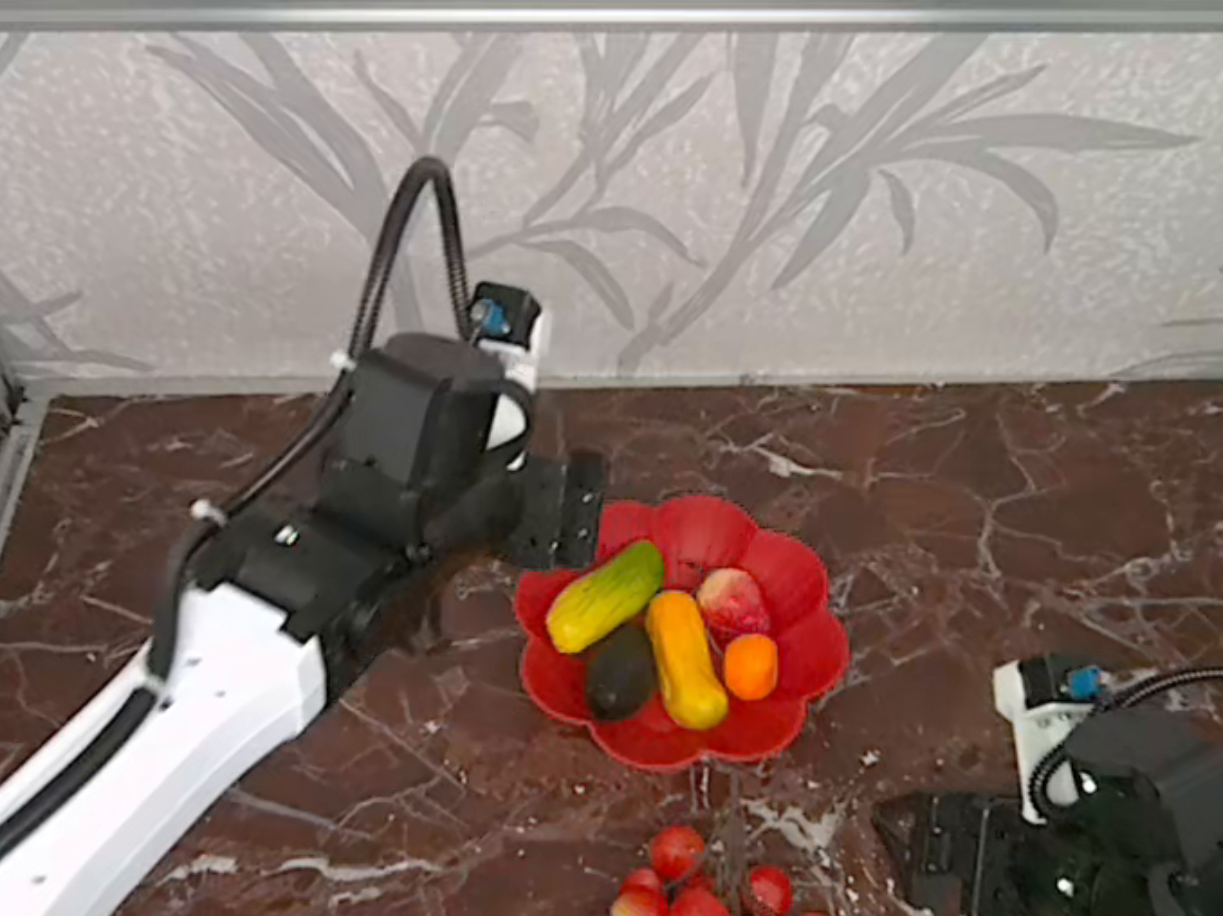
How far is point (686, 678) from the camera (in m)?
0.997
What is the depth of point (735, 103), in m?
1.059
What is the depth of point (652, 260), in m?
1.184
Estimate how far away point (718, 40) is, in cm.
101.9
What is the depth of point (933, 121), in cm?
107.5
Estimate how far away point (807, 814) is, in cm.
97.2
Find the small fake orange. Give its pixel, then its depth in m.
(749, 666), 0.998 m
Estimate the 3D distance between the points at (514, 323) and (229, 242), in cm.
56.1
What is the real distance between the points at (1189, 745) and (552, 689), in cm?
49.8
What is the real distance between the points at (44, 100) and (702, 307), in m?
0.579
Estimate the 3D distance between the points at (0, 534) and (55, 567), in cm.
7.4
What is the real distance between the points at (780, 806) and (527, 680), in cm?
20.6
